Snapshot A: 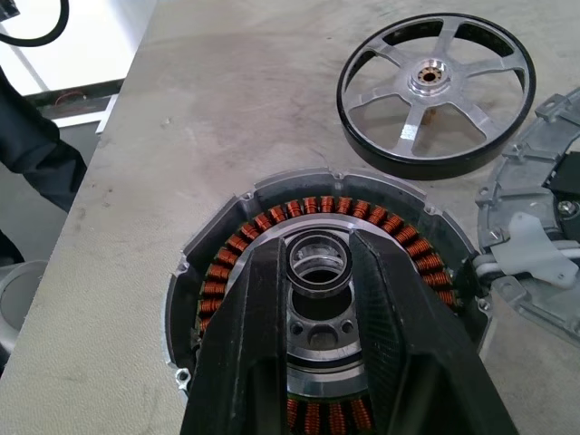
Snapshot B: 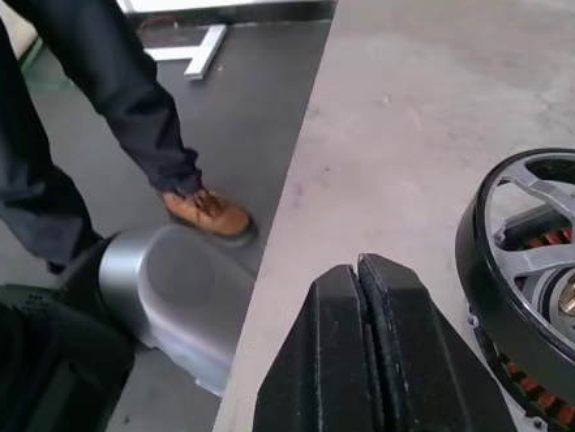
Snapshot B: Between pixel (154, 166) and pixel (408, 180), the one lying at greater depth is pixel (154, 166).
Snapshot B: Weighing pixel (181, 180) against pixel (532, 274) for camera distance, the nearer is pixel (532, 274).
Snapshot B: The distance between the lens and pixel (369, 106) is 27 cm.
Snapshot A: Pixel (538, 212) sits 10 cm from the camera.
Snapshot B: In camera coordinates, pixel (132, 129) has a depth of 98 cm.
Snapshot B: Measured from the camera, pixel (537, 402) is 13 cm away.
